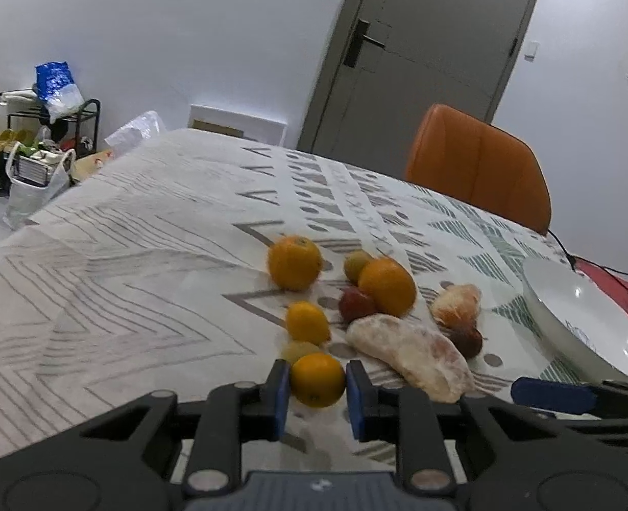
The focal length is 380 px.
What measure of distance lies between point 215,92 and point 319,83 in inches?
18.75

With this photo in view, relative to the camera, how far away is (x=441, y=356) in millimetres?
220

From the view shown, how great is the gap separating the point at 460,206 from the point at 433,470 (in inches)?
23.71

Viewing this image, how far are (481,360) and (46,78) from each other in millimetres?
1885

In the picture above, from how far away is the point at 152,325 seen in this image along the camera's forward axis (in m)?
0.19

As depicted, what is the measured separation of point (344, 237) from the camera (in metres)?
0.34

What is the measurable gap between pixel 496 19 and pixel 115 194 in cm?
194.8

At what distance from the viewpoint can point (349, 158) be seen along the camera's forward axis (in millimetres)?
1804

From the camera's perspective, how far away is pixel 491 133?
0.90 metres

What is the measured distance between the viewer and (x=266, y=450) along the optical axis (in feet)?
0.49

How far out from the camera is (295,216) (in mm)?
353

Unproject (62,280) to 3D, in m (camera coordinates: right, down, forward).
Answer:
(-0.154, 0.013, 0.195)

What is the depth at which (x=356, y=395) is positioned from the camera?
4.37 inches

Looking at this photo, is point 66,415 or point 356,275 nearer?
point 66,415

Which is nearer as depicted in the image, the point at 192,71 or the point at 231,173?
the point at 231,173

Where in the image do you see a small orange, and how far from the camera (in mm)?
[318, 378], 131 mm

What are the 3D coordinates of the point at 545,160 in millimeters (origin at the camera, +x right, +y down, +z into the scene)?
(941, -402, 1314)

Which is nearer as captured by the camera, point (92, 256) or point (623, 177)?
point (92, 256)
